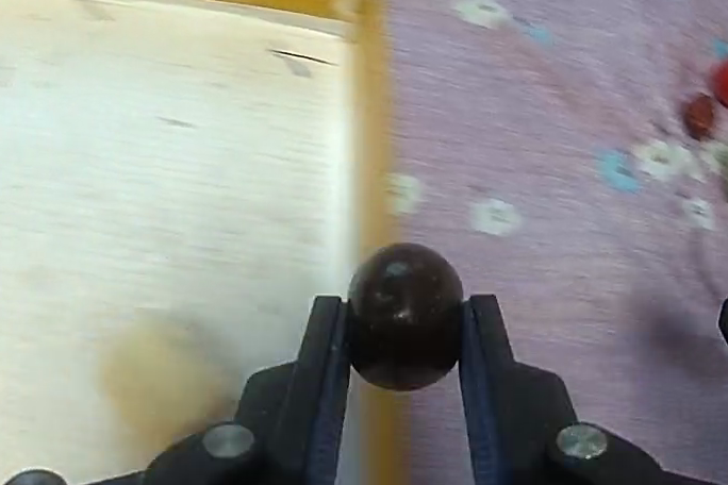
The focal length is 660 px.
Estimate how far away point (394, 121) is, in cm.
27.2
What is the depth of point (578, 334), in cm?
22.9
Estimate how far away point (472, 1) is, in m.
0.329
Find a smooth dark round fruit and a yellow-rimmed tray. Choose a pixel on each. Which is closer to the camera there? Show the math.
Smooth dark round fruit: pixel (407, 316), depth ≈ 11.2 cm
Yellow-rimmed tray: pixel (373, 94), depth ≈ 22.9 cm
Depths: 11.2 < 22.9
Closer: smooth dark round fruit
